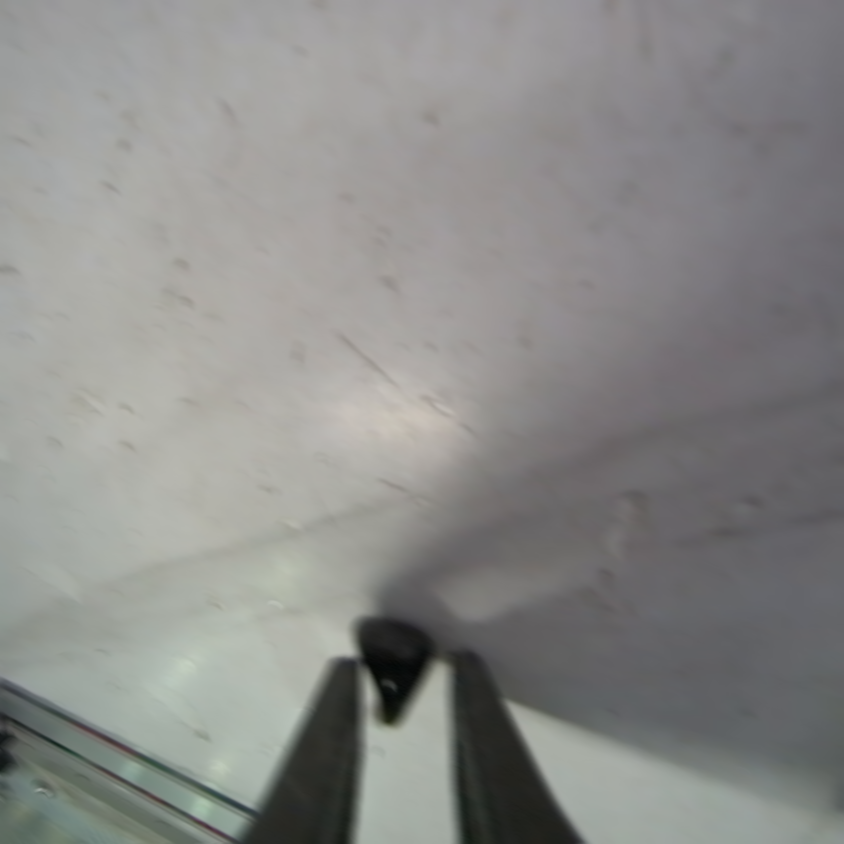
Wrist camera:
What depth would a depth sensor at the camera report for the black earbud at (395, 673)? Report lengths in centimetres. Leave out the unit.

9.7

